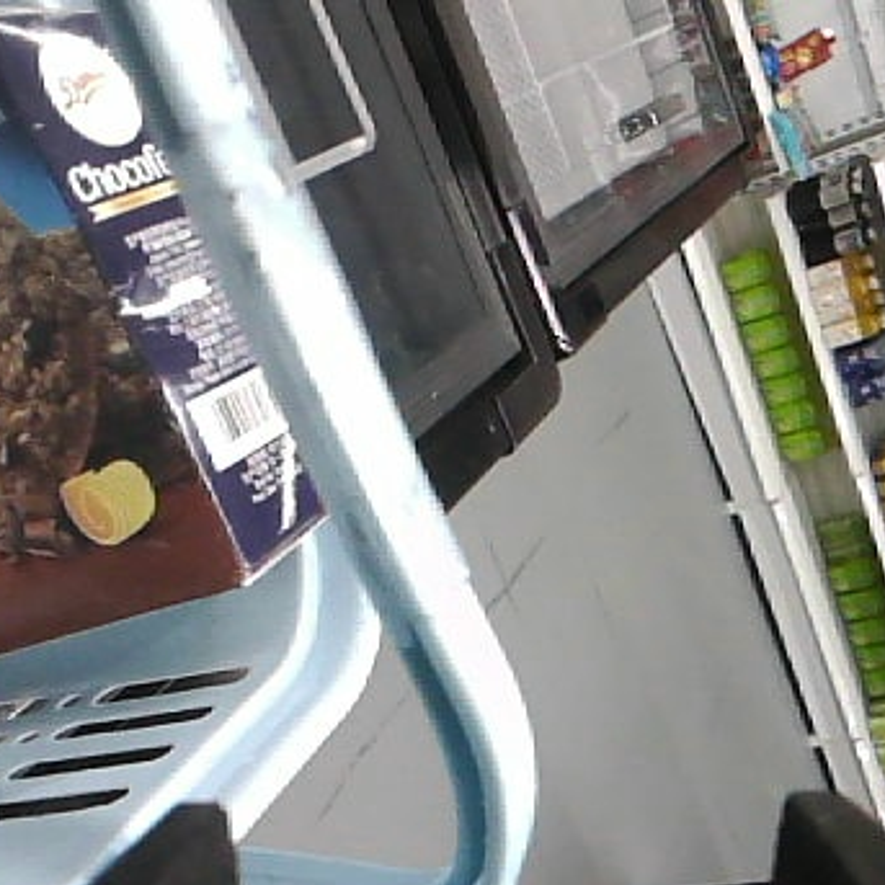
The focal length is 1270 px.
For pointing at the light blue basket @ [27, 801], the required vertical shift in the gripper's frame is down.
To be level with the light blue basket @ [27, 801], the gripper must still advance 13.6 cm.
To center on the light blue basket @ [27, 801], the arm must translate left.
